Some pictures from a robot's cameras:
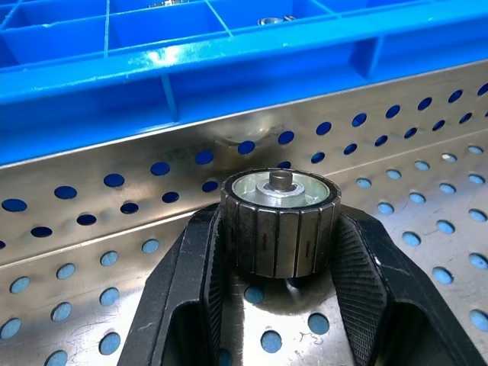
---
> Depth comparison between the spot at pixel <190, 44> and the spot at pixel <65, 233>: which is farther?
the spot at pixel <65, 233>
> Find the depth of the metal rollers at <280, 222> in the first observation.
76 millimeters
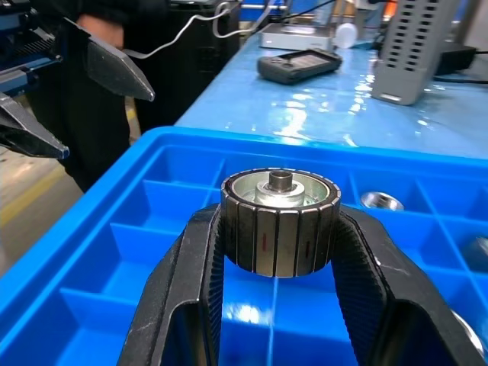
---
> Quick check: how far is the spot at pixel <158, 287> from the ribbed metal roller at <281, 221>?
33 millimeters
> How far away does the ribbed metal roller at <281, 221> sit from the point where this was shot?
77 millimeters
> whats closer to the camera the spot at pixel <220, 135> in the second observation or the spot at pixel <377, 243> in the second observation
the spot at pixel <377, 243> in the second observation
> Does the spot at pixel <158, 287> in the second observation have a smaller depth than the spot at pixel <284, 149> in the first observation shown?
yes
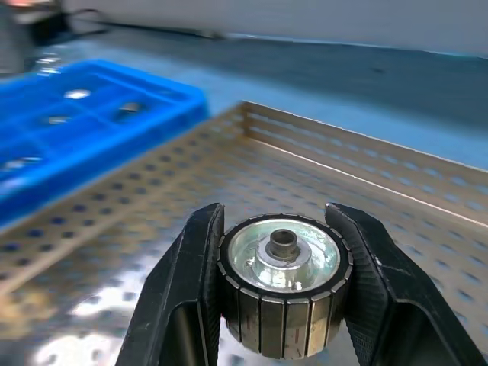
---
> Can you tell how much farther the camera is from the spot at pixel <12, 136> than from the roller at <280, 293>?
230 millimeters
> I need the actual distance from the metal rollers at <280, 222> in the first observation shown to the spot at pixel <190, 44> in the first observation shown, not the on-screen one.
55 millimeters
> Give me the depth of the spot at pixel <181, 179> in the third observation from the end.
104 millimeters
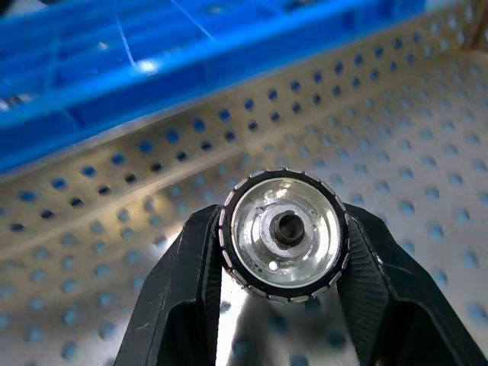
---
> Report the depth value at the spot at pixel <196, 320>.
61 millimeters
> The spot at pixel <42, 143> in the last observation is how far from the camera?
133 millimeters
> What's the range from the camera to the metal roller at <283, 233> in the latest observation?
82 millimeters
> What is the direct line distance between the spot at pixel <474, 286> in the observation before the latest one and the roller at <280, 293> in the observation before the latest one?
160 millimeters
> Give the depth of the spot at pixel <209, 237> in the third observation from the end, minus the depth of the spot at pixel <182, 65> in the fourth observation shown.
-63 millimeters
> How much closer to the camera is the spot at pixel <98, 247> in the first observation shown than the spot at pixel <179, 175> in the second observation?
144 millimeters
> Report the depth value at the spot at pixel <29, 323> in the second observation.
125 millimeters
